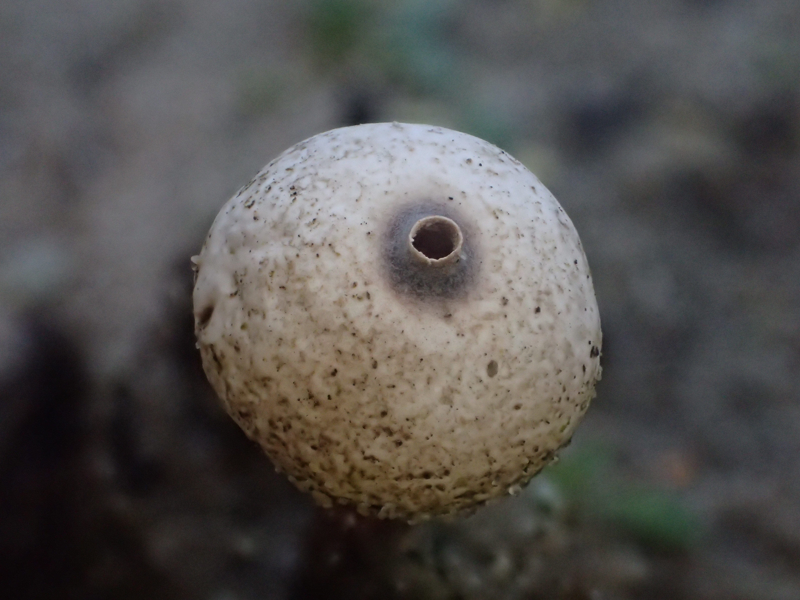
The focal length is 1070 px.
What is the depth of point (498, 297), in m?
0.025
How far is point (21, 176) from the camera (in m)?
0.039
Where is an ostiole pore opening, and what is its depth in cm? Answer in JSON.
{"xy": [436, 240], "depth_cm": 2.6}
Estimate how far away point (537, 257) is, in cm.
2.6
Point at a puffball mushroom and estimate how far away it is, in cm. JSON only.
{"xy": [398, 318], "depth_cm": 2.5}
